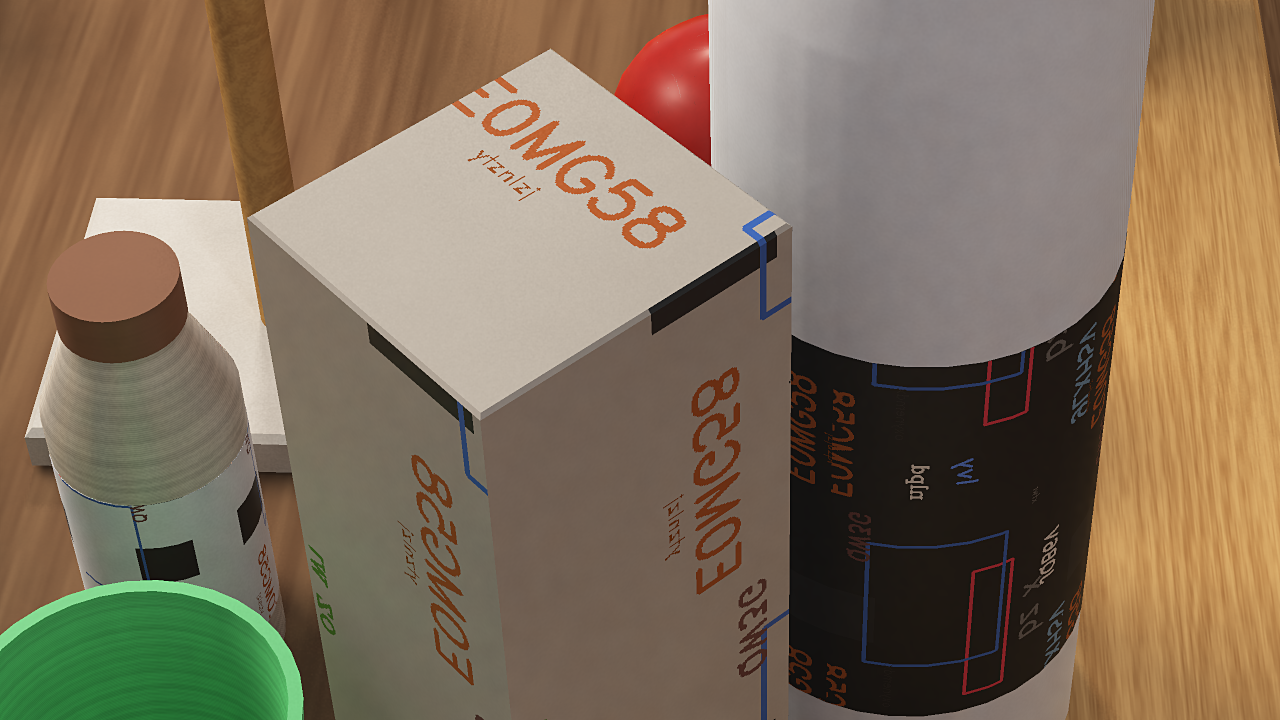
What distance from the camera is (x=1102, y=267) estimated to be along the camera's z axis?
58.1 cm

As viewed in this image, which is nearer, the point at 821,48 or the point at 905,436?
the point at 821,48

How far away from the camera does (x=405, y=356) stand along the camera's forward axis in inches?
19.63

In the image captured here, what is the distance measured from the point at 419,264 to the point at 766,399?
0.248 ft

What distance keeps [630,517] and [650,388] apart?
31 mm

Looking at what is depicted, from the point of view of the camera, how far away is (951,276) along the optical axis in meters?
0.558

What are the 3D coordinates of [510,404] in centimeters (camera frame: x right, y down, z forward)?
(-2.2, 0.8, 49.0)

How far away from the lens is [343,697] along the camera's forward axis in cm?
62.0

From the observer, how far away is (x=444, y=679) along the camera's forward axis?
0.564 m

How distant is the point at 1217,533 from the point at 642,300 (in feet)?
0.956

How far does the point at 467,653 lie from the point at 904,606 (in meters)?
0.124

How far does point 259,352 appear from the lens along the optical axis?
0.784 metres

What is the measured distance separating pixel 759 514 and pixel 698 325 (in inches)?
2.54

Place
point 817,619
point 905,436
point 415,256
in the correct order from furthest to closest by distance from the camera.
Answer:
point 817,619 → point 905,436 → point 415,256

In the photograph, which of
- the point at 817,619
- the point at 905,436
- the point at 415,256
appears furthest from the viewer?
the point at 817,619

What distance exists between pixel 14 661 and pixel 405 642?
0.286ft

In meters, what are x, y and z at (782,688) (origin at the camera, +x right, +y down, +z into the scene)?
(0.031, 0.071, 0.613)

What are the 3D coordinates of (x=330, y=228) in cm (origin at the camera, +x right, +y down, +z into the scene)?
(-5.7, -2.4, 52.1)

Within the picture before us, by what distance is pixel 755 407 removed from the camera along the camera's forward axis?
0.544 meters

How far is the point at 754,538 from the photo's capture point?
0.570 metres

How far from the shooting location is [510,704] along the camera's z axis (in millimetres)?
543

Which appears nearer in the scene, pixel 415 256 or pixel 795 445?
pixel 415 256
